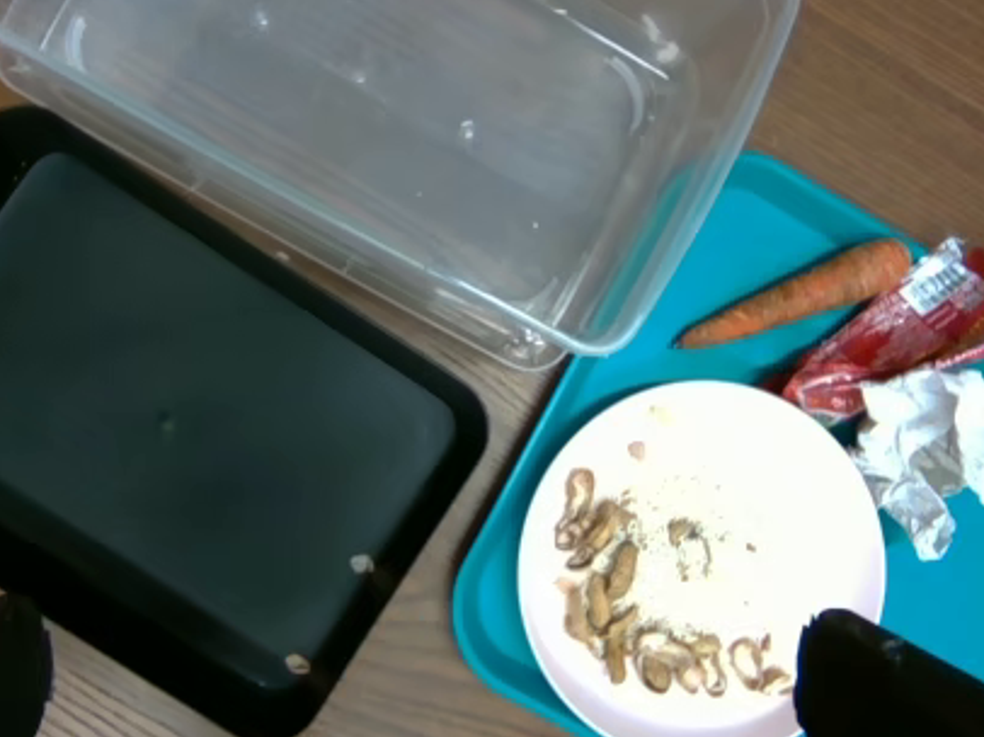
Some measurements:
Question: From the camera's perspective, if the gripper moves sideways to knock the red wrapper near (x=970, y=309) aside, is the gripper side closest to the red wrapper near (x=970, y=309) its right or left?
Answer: right

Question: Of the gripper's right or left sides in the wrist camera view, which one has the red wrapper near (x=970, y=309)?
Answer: right

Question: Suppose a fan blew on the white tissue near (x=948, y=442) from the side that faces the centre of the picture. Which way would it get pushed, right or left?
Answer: right

